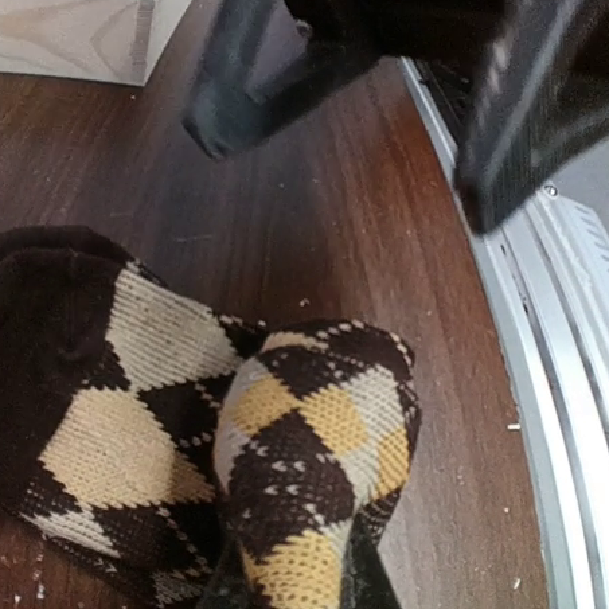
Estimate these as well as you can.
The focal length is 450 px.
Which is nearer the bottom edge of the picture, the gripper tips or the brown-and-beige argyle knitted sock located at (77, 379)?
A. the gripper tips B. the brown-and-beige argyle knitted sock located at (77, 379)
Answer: A
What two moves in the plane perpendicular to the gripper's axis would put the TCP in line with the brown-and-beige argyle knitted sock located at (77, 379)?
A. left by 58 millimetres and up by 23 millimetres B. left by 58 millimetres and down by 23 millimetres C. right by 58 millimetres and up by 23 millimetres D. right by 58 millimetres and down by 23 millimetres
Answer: A
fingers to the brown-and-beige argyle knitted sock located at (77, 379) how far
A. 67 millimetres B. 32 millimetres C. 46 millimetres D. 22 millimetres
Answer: A
